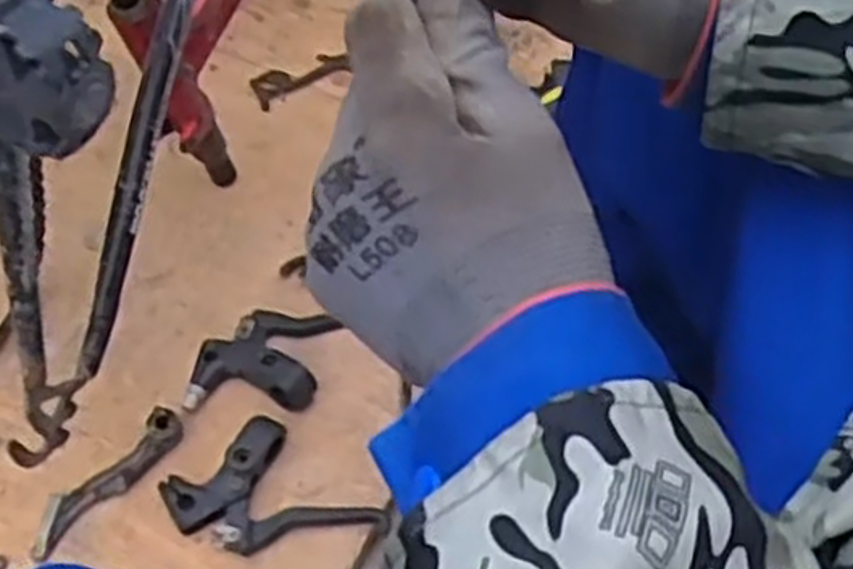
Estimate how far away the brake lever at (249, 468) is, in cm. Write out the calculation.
Opposite edges: (159, 485), (385, 515)
Actual size ≈ 15.1 cm
Size in the image = sqrt((385 - 159)^2 + (515 - 485)^2) = 228 px
Focal length ≈ 1120 px
Depth = focal length * actual size / size in the image = 1120 * 15.1 / 228 = 74.2 cm
